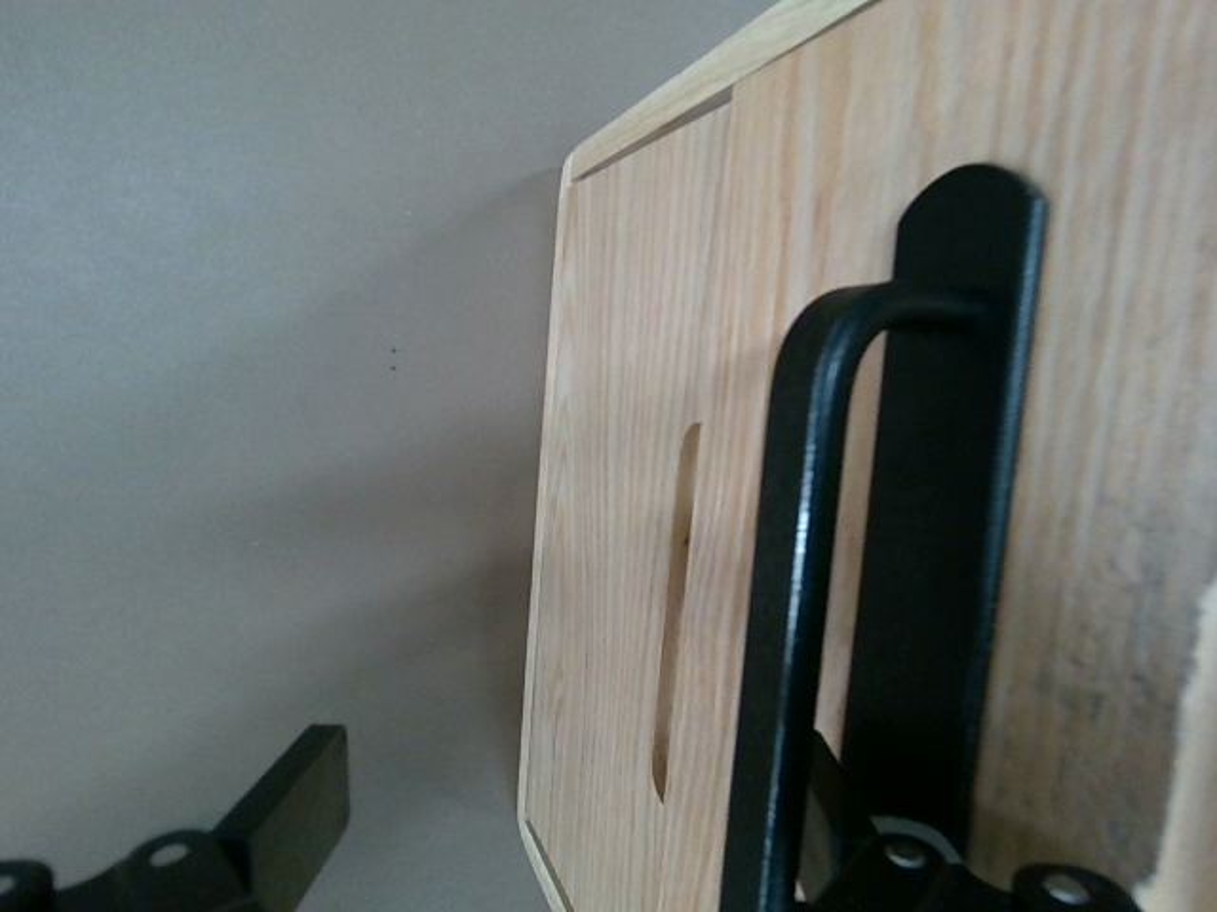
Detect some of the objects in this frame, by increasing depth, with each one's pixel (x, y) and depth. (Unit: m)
1. black metal handle: [955, 312], 0.111 m
2. wooden sliding door box: [776, 173], 0.162 m

